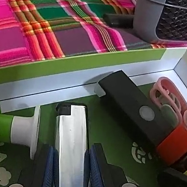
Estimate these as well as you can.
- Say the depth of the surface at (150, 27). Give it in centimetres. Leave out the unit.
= 21.8
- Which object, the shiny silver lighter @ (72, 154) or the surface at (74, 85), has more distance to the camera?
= surface at (74, 85)
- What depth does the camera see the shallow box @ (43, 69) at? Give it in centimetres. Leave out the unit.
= 13.8
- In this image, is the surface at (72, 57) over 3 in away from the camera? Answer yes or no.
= Yes
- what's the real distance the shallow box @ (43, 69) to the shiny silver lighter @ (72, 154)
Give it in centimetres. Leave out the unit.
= 6.1
